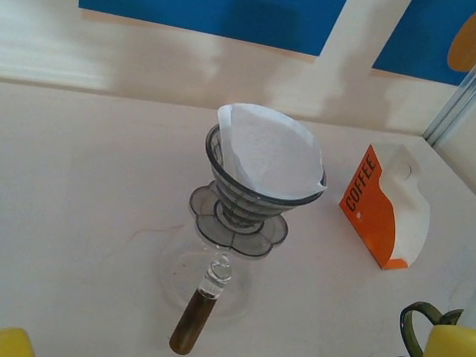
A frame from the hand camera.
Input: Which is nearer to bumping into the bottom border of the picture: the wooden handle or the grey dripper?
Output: The wooden handle.
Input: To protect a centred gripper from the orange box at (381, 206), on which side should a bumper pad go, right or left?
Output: Right.
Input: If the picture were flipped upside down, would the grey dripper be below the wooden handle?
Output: Yes.
